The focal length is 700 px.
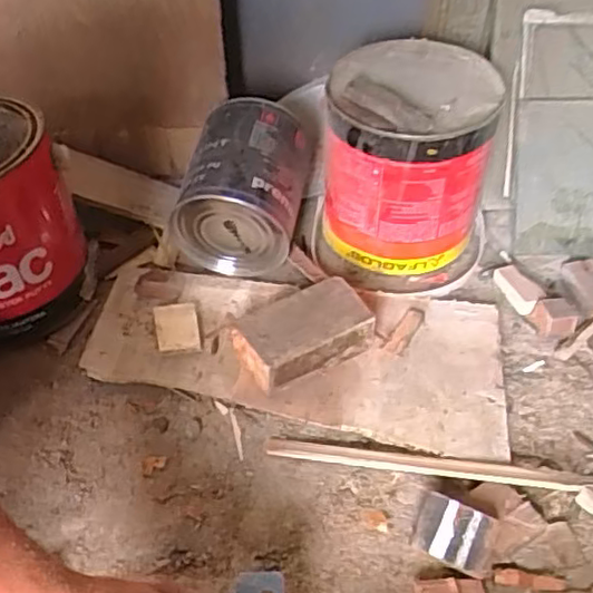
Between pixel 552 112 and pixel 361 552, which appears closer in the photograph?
pixel 361 552

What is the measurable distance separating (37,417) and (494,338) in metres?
0.39

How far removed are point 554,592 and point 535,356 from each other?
0.697 ft

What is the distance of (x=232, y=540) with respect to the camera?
0.48m

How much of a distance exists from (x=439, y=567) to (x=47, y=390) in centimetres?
33.7

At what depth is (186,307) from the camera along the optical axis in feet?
2.02

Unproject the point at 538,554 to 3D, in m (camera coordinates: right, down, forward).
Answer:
(0.165, 0.176, 0.477)

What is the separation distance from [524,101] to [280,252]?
26.6 cm

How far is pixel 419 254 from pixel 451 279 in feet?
0.13

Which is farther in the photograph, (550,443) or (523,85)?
(523,85)

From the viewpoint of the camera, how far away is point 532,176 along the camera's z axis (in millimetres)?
669

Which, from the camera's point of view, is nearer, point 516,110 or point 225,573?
point 225,573

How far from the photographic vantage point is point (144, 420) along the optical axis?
21.95 inches

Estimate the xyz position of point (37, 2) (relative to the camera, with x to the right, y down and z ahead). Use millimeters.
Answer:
(-235, -265, 641)

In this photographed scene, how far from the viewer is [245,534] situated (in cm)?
48.7

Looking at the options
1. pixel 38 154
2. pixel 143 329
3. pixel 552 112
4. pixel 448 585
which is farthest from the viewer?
pixel 552 112

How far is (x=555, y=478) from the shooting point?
50.1 cm

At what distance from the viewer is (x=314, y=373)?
57.1 cm

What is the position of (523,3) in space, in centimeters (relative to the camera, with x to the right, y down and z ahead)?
(20.9, -26.9, 66.9)

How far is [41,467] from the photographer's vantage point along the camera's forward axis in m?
0.52

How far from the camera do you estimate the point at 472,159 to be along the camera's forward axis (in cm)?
60.9

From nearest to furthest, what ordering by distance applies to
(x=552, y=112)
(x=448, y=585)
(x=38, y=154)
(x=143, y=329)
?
1. (x=448, y=585)
2. (x=38, y=154)
3. (x=143, y=329)
4. (x=552, y=112)

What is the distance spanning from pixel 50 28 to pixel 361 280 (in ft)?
1.23
